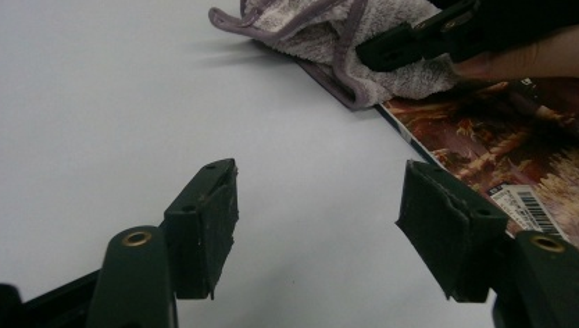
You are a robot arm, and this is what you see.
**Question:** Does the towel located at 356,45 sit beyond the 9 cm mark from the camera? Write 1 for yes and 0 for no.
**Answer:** 1

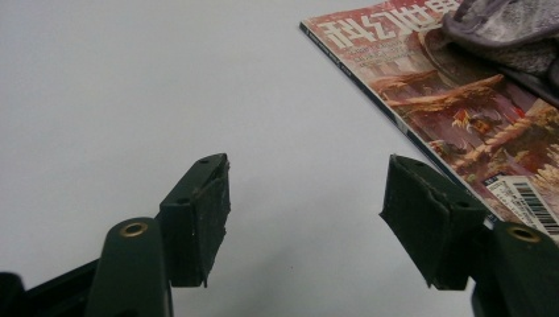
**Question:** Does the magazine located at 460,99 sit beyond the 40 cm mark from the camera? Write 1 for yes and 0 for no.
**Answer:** 0

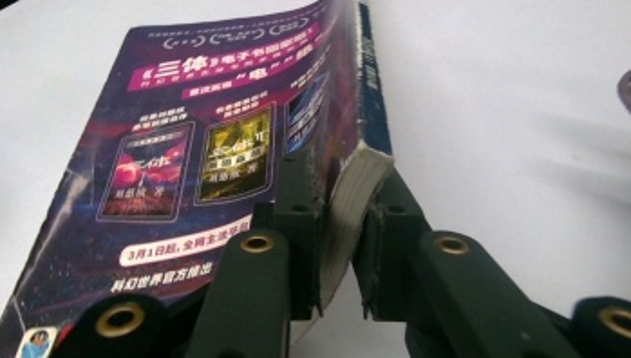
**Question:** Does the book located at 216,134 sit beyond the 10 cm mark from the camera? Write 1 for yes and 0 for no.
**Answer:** 1

